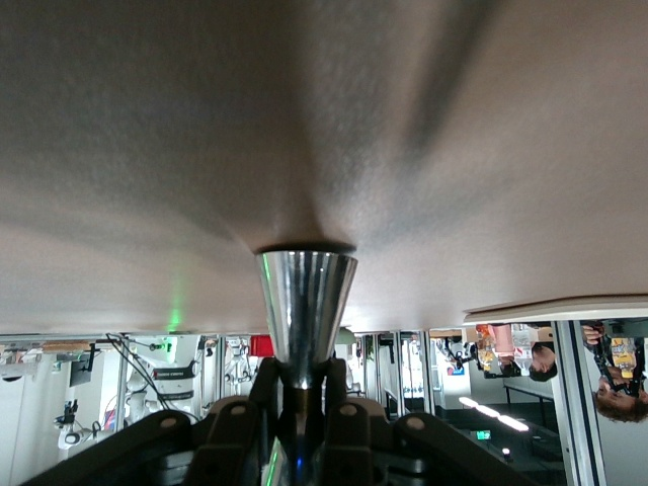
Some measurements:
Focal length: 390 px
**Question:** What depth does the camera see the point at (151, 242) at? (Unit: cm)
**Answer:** 13.3 cm

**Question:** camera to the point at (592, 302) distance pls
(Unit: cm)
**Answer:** 37.1 cm

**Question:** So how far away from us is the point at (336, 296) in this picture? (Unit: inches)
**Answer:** 5.5 in

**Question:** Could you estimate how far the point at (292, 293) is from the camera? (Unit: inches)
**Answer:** 5.4 in

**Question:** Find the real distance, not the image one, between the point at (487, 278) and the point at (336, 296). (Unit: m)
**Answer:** 0.134 m

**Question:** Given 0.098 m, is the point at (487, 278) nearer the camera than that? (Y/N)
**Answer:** N

